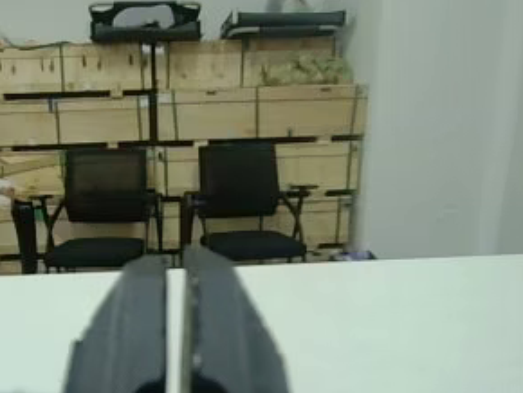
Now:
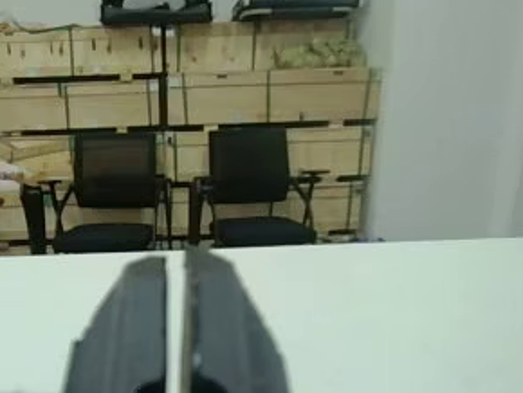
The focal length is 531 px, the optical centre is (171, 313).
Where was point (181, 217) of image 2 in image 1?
[172, 231]
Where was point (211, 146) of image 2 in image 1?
[201, 161]
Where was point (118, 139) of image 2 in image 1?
[108, 154]
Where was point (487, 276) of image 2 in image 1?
[477, 295]
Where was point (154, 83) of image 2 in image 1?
[144, 100]
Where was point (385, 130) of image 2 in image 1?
[372, 145]
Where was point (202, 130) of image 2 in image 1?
[192, 146]
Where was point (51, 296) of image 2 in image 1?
[44, 317]
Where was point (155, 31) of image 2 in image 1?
[145, 48]
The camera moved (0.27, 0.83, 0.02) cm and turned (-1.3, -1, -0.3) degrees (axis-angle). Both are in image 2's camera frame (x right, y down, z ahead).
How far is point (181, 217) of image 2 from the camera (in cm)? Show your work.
Same point in image 1: (172, 231)
Lens distortion: small
Without the rotation = (172, 231) rotated by (1.3, 1, 0.3) degrees = (182, 219)
Shift in y = 219 - 217 = 2 px, too small to triangulate
Estimated depth: about 319.7 cm
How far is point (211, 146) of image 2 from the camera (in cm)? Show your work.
Same point in image 1: (201, 161)
Lens distortion: small
Without the rotation = (201, 161) rotated by (1.3, 1, 0.3) degrees = (211, 148)
Shift in y = 148 - 146 = 2 px, too small to triangulate
Estimated depth: about 279.9 cm
